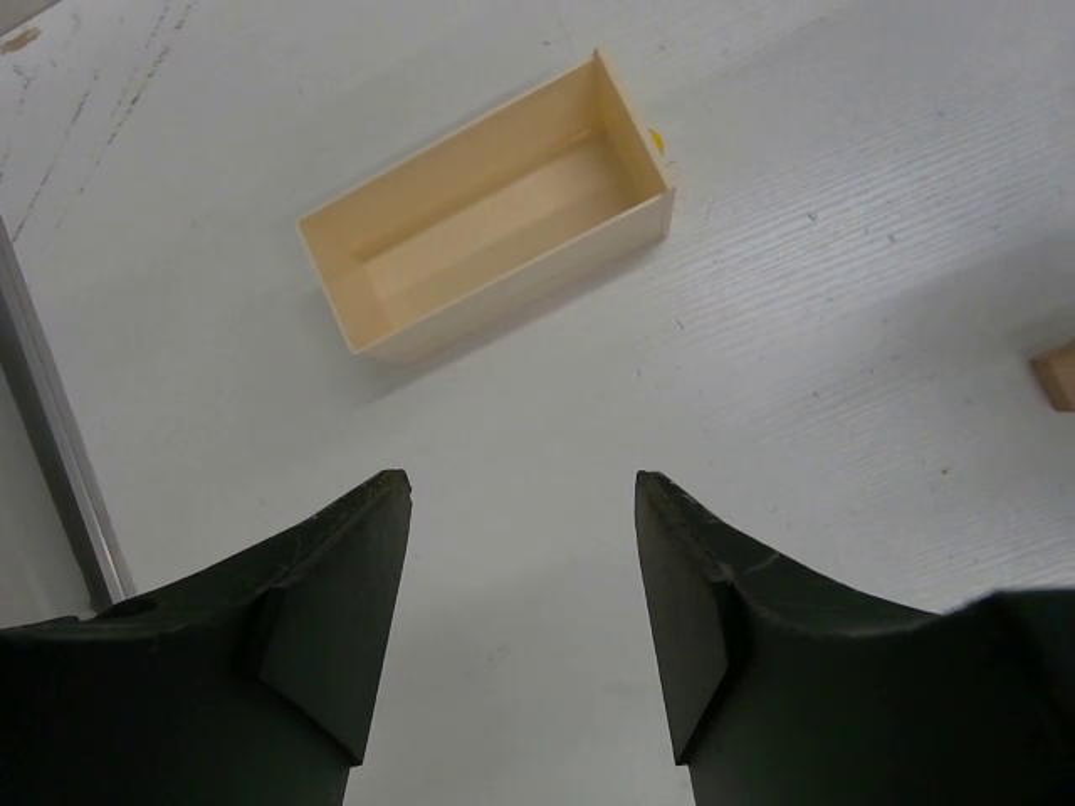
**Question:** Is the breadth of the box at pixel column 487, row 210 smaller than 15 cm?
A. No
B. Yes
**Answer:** B.

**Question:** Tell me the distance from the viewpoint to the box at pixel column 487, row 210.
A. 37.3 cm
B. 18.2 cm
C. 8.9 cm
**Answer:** A.

